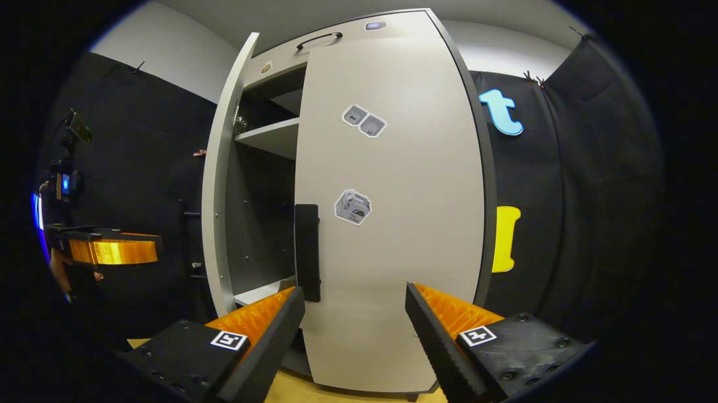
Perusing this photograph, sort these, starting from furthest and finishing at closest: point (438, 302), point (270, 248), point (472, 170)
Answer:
1. point (270, 248)
2. point (472, 170)
3. point (438, 302)

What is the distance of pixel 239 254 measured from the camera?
1.454 ft

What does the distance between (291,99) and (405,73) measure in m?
0.468

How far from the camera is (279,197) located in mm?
620

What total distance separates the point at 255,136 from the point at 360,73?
33.4 cm

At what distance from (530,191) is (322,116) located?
0.972 meters

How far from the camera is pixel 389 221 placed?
213 millimetres

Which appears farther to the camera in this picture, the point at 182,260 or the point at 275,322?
the point at 182,260

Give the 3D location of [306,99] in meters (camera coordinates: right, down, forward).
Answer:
(-0.066, -0.149, 0.237)

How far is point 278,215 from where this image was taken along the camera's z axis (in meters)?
0.610

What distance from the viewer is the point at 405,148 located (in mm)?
215

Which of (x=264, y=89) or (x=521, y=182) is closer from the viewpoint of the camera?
(x=264, y=89)

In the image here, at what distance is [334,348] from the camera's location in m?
0.212

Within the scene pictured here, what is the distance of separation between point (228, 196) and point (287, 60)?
1.366ft

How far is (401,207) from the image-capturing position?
21.2cm

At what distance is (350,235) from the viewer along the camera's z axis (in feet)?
0.716

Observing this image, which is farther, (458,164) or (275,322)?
(458,164)

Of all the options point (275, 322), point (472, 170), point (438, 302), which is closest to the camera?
point (275, 322)

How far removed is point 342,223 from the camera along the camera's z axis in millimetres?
220

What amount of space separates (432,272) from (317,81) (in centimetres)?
30.1

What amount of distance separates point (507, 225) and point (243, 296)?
101.4 cm

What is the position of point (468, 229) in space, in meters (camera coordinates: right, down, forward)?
(0.115, 0.034, 0.199)

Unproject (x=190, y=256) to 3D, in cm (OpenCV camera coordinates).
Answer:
(-88.0, 34.0, 81.0)
